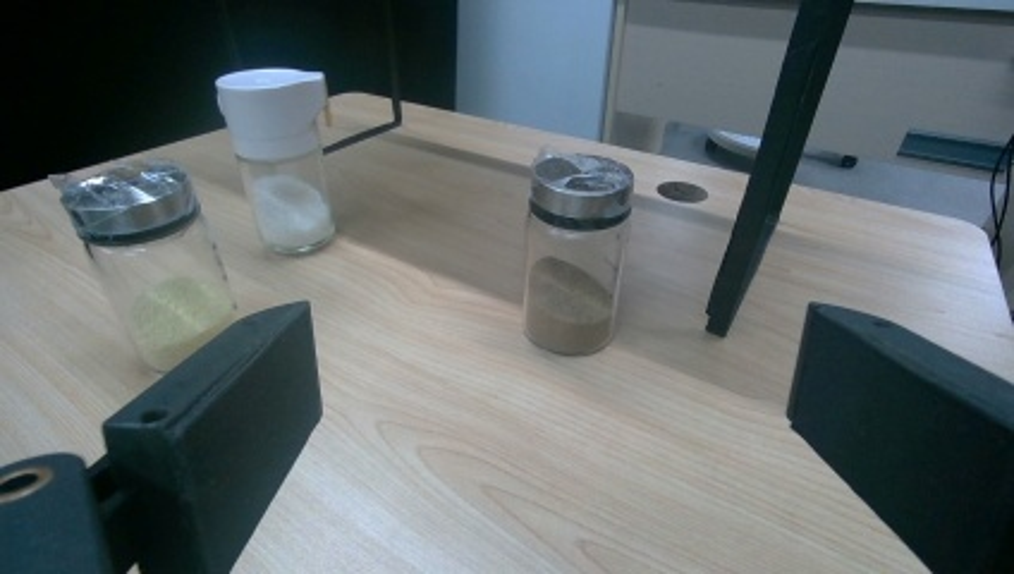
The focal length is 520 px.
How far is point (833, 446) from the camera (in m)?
0.086
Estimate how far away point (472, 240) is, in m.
0.461
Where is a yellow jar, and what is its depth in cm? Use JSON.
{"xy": [154, 261], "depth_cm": 28.5}
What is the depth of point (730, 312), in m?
0.342
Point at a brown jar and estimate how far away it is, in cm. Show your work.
Pixel: (577, 252)
Edges: (564, 355), (584, 155)
Span in pixels = √((584 − 564)² + (355 − 155)²) = 201 px
Actual span ≈ 12.6 cm
Distance = focal length × actual span / span in pixels = 520 × 12.6 / 201 = 32.6 cm
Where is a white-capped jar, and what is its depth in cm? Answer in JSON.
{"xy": [278, 159], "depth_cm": 40.2}
